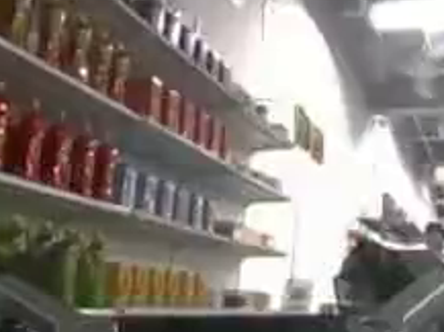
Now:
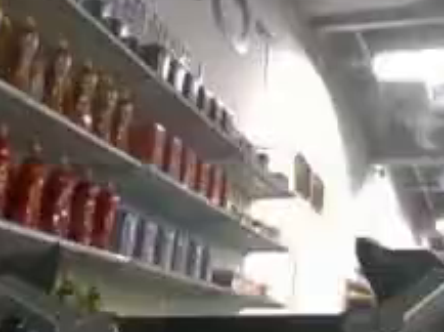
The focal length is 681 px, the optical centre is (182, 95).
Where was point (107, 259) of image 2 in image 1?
[109, 211]
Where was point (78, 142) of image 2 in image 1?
[76, 96]
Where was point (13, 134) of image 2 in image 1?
[10, 89]
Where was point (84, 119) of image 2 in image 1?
[81, 73]
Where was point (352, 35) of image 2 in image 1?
out of view
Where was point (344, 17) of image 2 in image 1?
out of view
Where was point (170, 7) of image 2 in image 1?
out of view
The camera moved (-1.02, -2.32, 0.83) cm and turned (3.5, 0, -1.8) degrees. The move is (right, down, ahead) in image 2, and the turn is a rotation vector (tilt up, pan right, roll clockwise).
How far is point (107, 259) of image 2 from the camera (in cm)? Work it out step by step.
Same point in image 1: (109, 211)
Lens distortion: small
With the camera's turn undone = (109, 211) rotated by (-3.5, 0, 1.8) degrees = (104, 252)
Parallax in y = 252 - 259 = -7 px, too small to triangulate
Depth ≈ 206.3 cm
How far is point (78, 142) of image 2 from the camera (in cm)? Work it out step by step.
Same point in image 1: (76, 96)
Lens distortion: small
With the camera's turn undone = (76, 96) rotated by (-3.5, 0, 1.8) degrees = (75, 134)
Parallax in y = 134 - 142 = -8 px, too small to triangulate
Depth ≈ 194.8 cm
